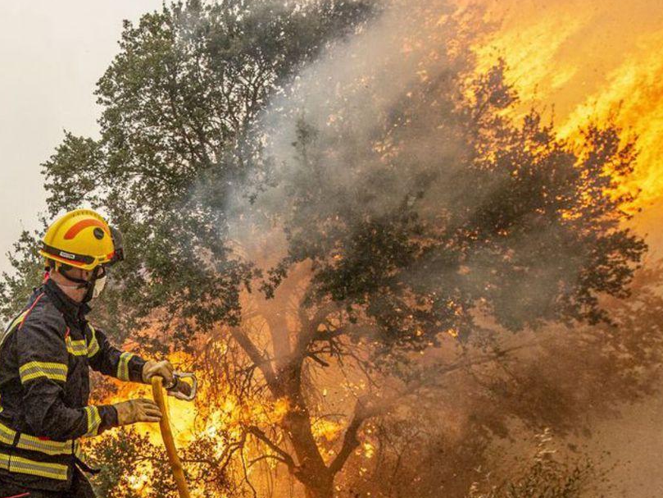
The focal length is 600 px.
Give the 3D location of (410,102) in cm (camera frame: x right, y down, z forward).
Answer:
(122, -226, 919)

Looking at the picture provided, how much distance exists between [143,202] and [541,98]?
6838 mm

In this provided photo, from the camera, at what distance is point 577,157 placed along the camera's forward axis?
902 centimetres

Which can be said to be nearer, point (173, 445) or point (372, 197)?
point (173, 445)

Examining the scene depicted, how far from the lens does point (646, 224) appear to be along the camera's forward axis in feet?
36.4

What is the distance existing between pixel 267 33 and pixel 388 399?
6.37 metres

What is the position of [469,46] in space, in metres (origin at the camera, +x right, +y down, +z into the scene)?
(2.24, -3.29, 9.68)

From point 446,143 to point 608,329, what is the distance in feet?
15.1

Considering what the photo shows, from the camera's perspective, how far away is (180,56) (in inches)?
382

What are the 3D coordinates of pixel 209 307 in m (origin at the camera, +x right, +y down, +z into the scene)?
(-1.82, 0.87, 8.98)

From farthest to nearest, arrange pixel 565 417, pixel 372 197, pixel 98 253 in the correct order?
pixel 565 417 → pixel 372 197 → pixel 98 253

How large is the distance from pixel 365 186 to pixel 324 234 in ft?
3.02

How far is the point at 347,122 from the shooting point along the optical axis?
9.08m

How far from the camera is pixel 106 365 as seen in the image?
3.91 meters

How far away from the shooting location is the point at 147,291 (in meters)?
9.25

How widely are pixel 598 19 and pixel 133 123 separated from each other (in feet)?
27.0

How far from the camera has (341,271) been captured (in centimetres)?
871

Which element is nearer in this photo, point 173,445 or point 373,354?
point 173,445

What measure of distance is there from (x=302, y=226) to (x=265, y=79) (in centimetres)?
271

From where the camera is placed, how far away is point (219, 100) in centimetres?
975

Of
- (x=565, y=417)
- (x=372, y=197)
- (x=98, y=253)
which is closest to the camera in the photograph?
(x=98, y=253)

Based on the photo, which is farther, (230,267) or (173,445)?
(230,267)

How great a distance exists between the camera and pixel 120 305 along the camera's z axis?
9.97 meters
